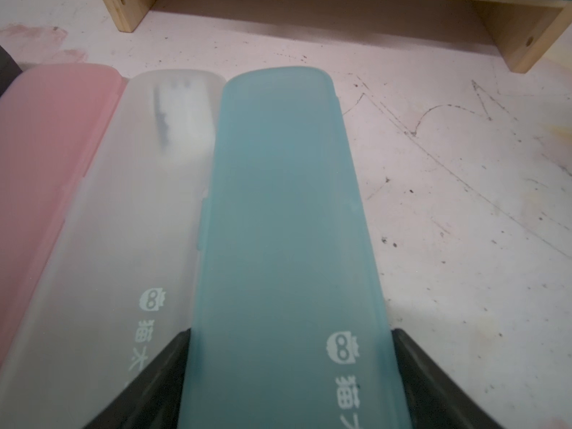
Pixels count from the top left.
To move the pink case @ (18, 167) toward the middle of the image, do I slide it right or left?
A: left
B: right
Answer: B
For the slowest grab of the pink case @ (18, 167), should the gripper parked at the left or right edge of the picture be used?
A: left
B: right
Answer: B
